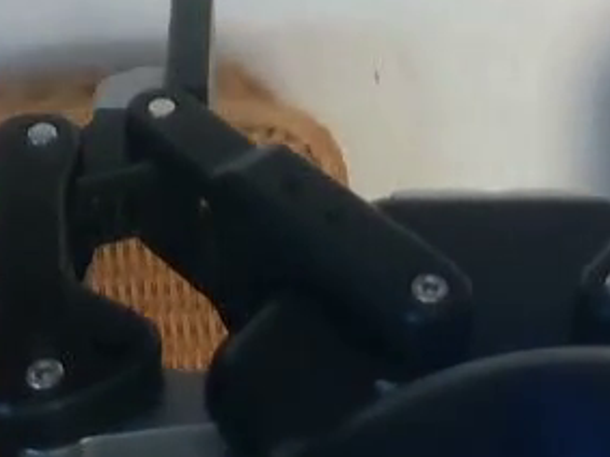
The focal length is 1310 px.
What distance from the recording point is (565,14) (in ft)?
1.596

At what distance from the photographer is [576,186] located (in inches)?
21.35

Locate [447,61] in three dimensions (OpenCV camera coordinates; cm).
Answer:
(5.4, -6.4, 49.8)

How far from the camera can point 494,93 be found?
0.509 metres

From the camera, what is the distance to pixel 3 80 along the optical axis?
0.497 metres

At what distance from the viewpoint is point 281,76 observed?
500 mm

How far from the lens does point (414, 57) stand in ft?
1.629

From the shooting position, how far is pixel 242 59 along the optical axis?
495mm

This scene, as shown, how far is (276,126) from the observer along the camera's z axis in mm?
434

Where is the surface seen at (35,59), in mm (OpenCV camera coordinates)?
(-102, -64, 492)

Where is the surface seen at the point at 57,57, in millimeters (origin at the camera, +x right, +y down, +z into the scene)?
(-94, -65, 491)

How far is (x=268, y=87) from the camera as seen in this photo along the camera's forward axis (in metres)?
0.503
